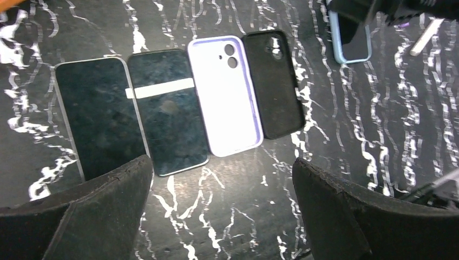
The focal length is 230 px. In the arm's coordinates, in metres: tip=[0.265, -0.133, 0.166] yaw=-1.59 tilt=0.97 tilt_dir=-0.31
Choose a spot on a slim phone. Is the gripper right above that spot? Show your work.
Slim phone: at (100, 115)
Spot straight below the gripper: (176, 150)
Gap right in the picture ≈ -0.083 m
Gap up in the picture ≈ 0.040 m
Picture right, in the arm's axes = (cos(yaw), sin(yaw)) = (cos(-1.59), sin(-1.59)) = (-0.019, -1.000)
Picture up, in the arm's axes = (-sin(yaw), cos(yaw)) = (1.000, -0.019)
Move = gap right × picture right + gap up × picture up = -0.083 × (-0.019, -1.000) + 0.040 × (1.000, -0.019) = (0.042, 0.082) m
New position = tip + move = (0.265, -0.133) + (0.042, 0.082) = (0.307, -0.051) m
Length of the move = √(0.042² + 0.082²) = 0.092 m
Lined up (within 0.02 m)? 0.092 ≥ 0.02, so no
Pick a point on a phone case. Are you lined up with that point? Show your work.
Phone case: at (265, 43)
Spot straight below the gripper: (176, 150)
Gap right in the picture ≈ 0.125 m
Gap up in the picture ≈ 0.151 m
Picture right, in the arm's axes = (cos(yaw), sin(yaw)) = (cos(-1.59), sin(-1.59)) = (-0.019, -1.000)
Picture up, in the arm's axes = (-sin(yaw), cos(yaw)) = (1.000, -0.019)
Move = gap right × picture right + gap up × picture up = 0.125 × (-0.019, -1.000) + 0.151 × (1.000, -0.019) = (0.149, -0.128) m
New position = tip + move = (0.265, -0.133) + (0.149, -0.128) = (0.414, -0.261) m
Length of the move = √(0.149² + (-0.128)²) = 0.196 m
Lined up (within 0.02 m)? 0.196 ≥ 0.02, so no
